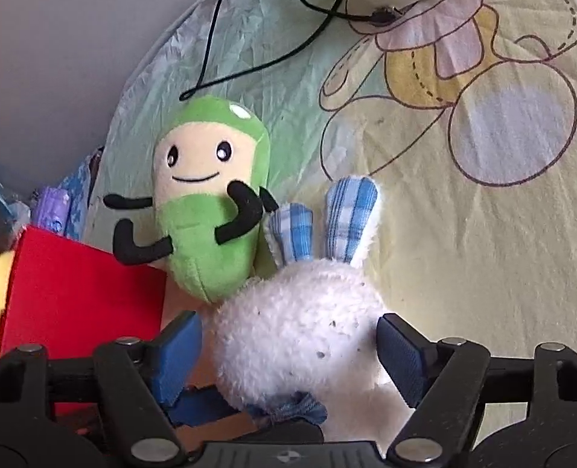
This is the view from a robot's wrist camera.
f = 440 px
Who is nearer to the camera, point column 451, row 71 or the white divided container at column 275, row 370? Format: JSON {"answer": null}
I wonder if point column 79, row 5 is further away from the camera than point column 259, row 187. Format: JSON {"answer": true}
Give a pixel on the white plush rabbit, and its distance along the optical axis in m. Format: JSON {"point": [296, 331], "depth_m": 0.156}
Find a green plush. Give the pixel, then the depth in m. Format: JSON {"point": [212, 210], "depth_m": 0.258}
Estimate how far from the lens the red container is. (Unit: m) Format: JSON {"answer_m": 0.316}
